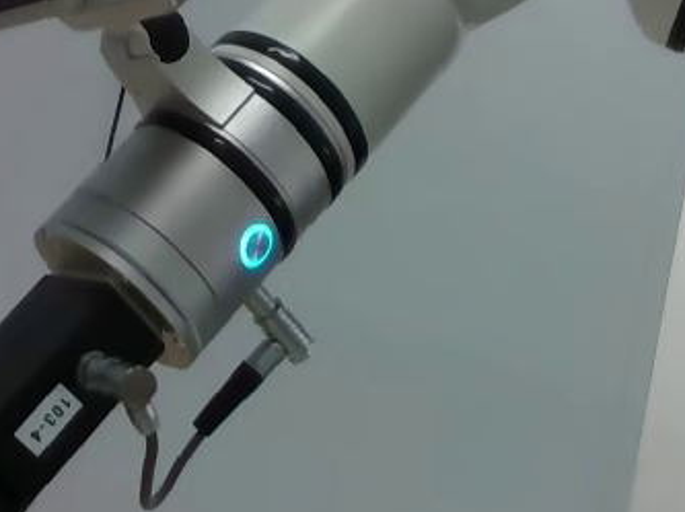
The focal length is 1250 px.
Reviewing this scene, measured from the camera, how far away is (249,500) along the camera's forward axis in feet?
2.753

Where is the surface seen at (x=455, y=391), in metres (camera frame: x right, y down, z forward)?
(0.075, 0.090, 0.832)

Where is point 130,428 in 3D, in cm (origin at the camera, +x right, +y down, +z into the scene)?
(-14.7, 12.0, 86.3)

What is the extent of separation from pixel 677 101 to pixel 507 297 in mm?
173

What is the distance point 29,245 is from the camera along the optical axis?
805mm

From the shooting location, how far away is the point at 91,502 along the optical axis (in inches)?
33.69

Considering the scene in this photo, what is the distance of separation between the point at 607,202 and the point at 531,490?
19.7cm

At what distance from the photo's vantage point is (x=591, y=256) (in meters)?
0.838

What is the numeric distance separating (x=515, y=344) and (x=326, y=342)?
0.127 m

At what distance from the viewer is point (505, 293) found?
0.840m

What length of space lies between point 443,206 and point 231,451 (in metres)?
0.221

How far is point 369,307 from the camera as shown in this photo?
0.852 m

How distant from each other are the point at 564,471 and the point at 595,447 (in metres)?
0.025

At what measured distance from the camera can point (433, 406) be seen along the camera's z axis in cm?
83.3

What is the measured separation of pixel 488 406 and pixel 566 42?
254 mm

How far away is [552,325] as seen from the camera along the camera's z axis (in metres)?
0.832

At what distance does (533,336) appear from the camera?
83.2 cm

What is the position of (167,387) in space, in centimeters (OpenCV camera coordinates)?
(-12.2, 9.2, 86.8)
